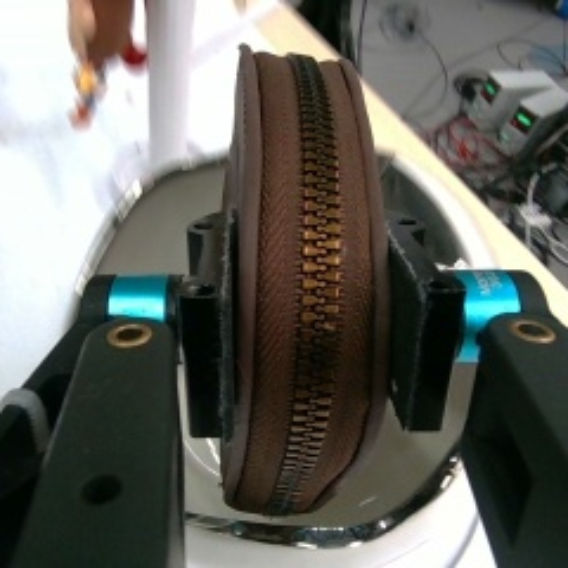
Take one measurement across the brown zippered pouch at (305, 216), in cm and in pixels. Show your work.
Physical size ≈ 9.7 cm
Endpoints: (305, 57), (305, 512)
Size in pixels = 512 − 57 = 455 px
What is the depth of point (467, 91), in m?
1.75
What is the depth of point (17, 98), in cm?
32.6
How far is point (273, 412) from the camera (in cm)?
9.1
